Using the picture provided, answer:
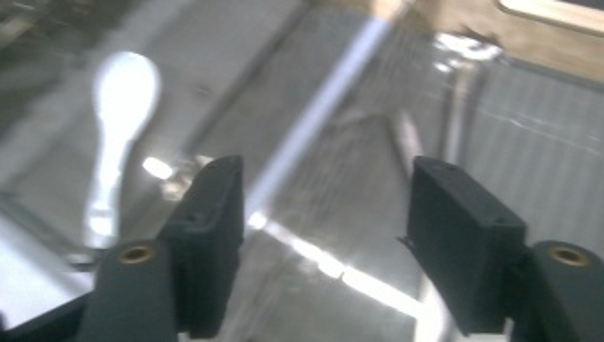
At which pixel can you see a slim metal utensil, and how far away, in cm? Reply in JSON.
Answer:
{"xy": [405, 144], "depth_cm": 24.2}

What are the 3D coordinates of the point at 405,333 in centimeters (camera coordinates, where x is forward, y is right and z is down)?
(19.2, 5.0, 7.9)

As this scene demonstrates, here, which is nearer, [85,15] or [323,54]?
[323,54]

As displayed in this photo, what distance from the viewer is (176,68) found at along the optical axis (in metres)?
0.29

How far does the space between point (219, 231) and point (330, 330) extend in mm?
141

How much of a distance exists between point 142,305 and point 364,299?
16.2 cm

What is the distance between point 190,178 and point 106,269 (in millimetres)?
112

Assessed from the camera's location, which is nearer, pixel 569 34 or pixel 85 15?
pixel 569 34

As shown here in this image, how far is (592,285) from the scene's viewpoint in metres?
0.06

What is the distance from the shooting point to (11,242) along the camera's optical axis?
0.774ft

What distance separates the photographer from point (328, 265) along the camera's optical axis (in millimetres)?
209

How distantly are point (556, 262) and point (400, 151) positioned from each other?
179 mm

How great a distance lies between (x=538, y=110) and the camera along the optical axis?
0.804ft

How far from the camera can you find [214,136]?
0.582 feet

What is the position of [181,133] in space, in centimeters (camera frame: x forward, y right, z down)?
(26.1, -8.1, -2.6)

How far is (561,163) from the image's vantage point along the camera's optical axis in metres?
0.23

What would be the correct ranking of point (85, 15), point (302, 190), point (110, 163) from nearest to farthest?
point (302, 190), point (110, 163), point (85, 15)

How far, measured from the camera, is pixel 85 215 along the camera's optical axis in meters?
0.24
